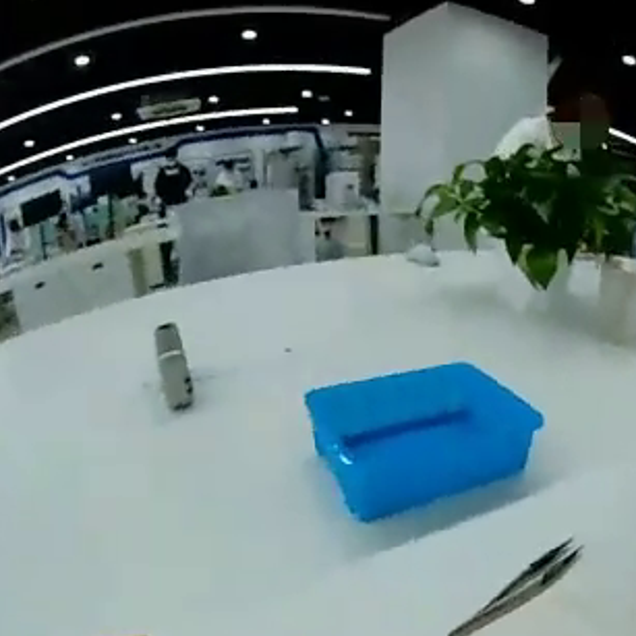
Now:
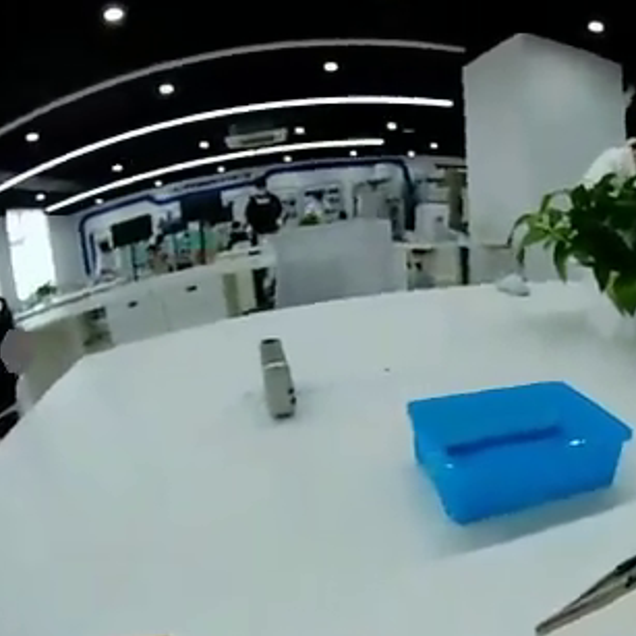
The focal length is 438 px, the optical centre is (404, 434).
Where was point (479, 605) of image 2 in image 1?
[389, 612]
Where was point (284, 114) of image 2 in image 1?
[199, 84]
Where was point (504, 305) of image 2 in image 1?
[412, 276]
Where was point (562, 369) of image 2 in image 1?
[470, 347]
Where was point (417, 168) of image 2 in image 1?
[330, 136]
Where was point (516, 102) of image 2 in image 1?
[437, 71]
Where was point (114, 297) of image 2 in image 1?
[23, 278]
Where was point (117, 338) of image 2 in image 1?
[24, 323]
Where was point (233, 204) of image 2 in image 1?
[142, 176]
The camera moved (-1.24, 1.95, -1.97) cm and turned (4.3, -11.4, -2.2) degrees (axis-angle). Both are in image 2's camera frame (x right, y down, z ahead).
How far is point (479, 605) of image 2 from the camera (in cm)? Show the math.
In image 1: (389, 612)
Lens distortion: too large to triangulate
Depth by eye ≈ 26.0 cm
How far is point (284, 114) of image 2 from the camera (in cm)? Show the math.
In image 1: (199, 84)
Lens distortion: too large to triangulate
Depth by eye ≈ 401.2 cm
